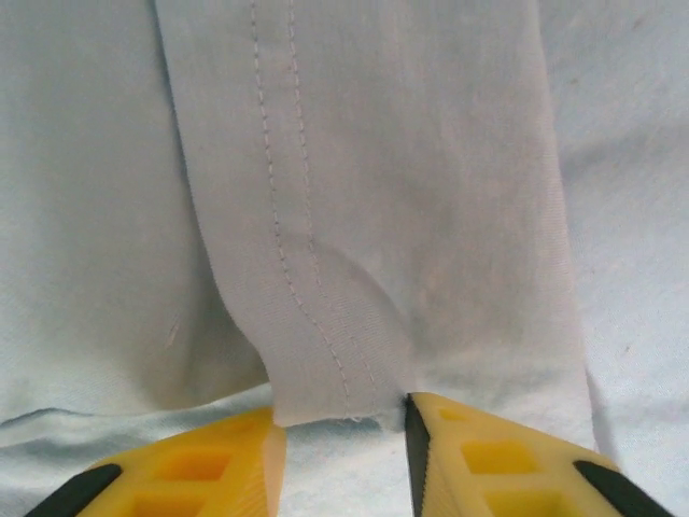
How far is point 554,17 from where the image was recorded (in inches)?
3.34

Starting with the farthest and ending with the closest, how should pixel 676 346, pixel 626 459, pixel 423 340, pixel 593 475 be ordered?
pixel 626 459 > pixel 676 346 > pixel 423 340 > pixel 593 475

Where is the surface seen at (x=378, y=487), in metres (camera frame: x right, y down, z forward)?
(0.012, 0.072, 0.133)

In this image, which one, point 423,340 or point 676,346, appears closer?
point 423,340

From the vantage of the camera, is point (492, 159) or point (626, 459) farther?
point (626, 459)

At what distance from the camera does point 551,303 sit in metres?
0.119

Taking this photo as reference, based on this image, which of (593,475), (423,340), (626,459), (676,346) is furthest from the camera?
(626,459)

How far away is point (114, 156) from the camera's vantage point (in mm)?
85

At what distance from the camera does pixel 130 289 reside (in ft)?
0.314

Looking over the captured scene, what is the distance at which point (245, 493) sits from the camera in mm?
62

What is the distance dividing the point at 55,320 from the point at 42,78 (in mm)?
52

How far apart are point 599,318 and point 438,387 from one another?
0.170 ft

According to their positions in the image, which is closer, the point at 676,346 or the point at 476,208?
the point at 476,208

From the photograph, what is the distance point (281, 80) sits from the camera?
8.4cm

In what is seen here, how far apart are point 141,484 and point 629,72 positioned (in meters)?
0.123

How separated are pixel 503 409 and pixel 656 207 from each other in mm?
69

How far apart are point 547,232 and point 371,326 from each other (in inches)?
2.11

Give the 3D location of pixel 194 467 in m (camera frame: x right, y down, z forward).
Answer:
(-0.025, 0.035, 0.071)

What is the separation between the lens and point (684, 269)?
0.120 meters

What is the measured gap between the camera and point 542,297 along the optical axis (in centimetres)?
11.7

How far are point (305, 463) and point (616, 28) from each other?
0.133m

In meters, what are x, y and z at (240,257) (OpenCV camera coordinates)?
(-0.021, 0.000, 0.092)

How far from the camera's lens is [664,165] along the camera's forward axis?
0.104 m
